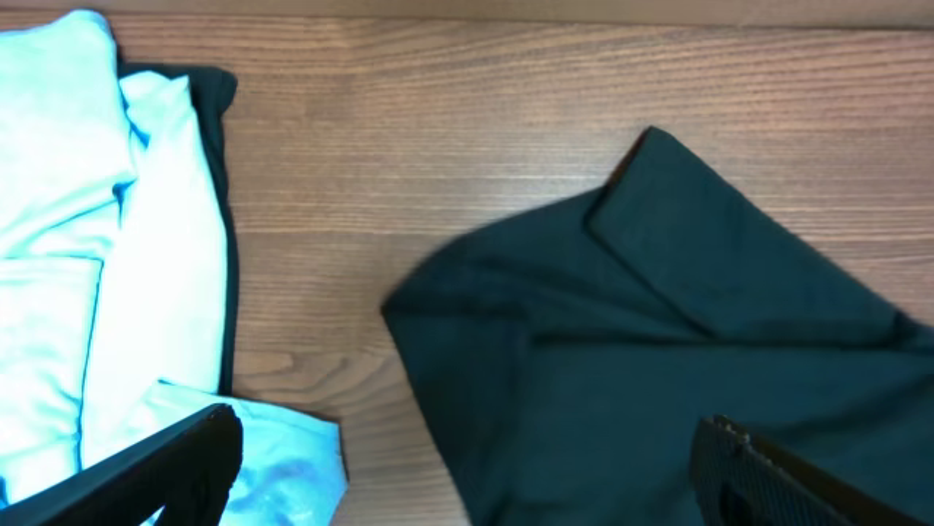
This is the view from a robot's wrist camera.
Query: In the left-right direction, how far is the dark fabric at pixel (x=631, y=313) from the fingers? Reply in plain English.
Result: Looks like 0.116 meters right.
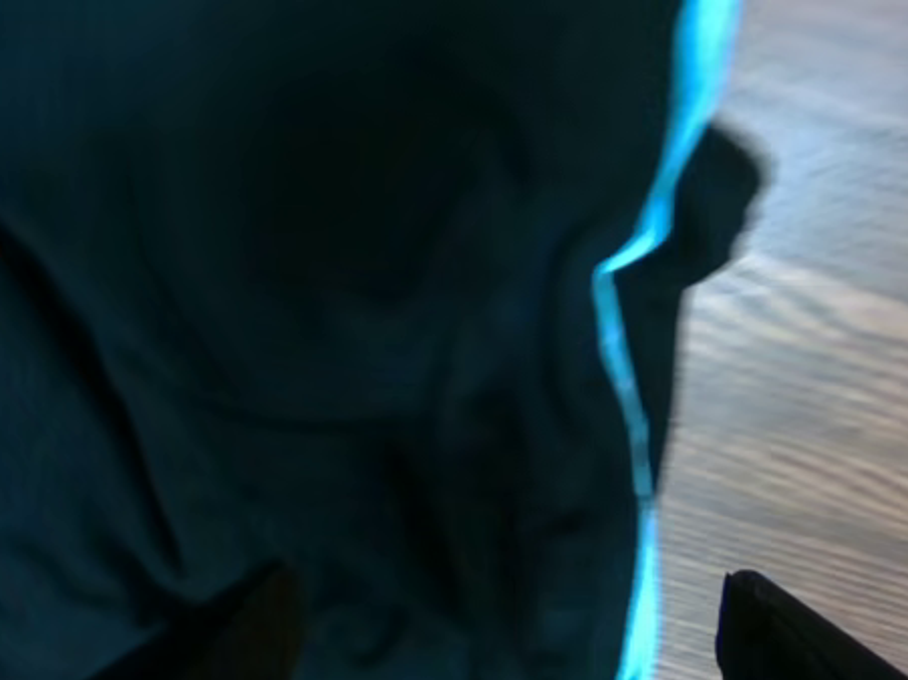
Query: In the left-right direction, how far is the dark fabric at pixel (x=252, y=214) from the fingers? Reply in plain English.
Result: Looks like 0.071 meters left.
